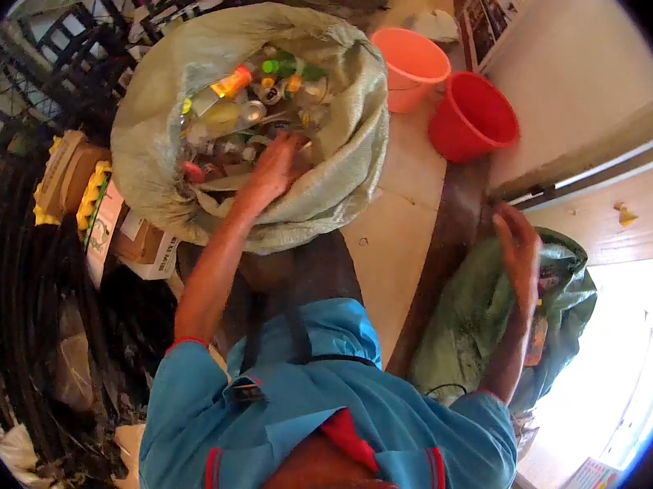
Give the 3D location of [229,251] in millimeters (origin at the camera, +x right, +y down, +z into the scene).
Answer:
(-140, 11, 345)

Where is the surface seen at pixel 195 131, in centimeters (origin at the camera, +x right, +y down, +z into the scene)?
(-31.2, -27.1, 49.7)

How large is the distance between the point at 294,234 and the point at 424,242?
0.57 m

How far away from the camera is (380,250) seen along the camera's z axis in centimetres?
84.3

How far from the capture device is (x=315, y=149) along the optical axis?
15.37 inches

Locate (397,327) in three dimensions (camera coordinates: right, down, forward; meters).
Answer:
(0.243, 0.281, 0.798)

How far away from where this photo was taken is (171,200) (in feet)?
1.26

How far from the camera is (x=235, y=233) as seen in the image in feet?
1.14

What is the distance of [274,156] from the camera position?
1.177 ft

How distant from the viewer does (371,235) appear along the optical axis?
0.84 m

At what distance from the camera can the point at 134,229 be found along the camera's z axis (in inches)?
21.25

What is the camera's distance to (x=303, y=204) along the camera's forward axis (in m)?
0.39

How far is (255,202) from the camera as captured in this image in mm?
351
